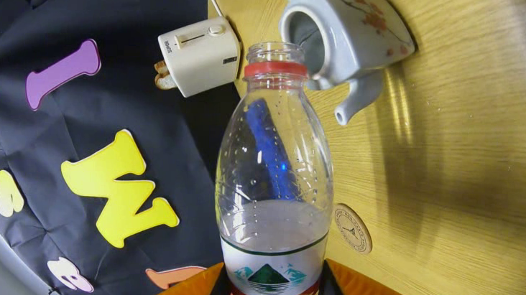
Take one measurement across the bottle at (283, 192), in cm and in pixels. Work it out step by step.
True size ≈ 5.2 cm
Edges: (215, 192), (332, 192)
Apparent size = 332 − 215 = 117 px
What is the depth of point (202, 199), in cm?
59.6
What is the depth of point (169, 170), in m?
0.567
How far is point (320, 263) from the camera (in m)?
0.106
